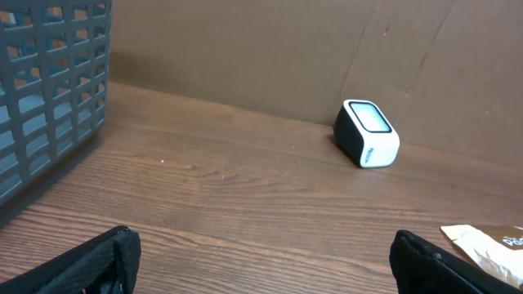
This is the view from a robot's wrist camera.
Does the scanner stretch wider than 300 mm? no
Identify whichever of the scanner and the brown pouch lies farther from the camera. the scanner
What's the straight distance from the scanner at pixel [367, 133] over to the brown pouch at pixel [490, 244]? ~231 mm
